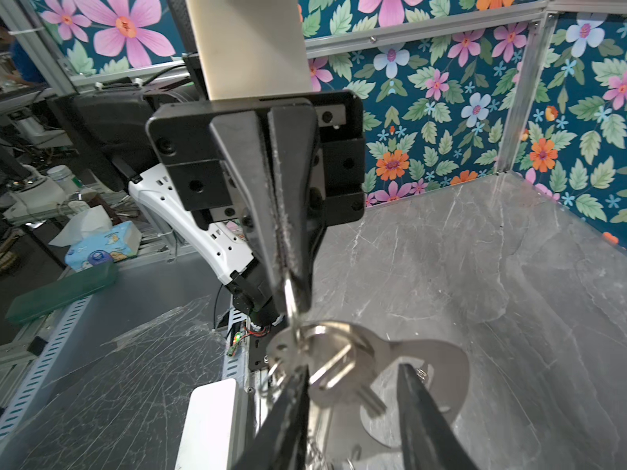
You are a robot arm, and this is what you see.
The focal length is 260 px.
Camera-to-spot at pixel 341,189 range?

About 6.2 inches from the camera.

Measure the spot at pixel 481,351 to the spot at pixel 329,116, straight line.

Somewhere around 18.1 inches.

How far back from the lens is the spot at pixel 492,58?

Roughly 23.7 inches from the viewpoint.

From where this photo was taken, how far away is the spot at pixel 574,264?

Its depth is about 18.8 inches.

What's the depth to the spot at pixel 481,351?

Maybe 16.3 inches.

Estimate the distance from the camera to the spot at pixel 329,116.

Roughly 5.6 inches.

How far off is the spot at pixel 621,400 from whoever took this picture?

It's 12.6 inches away.

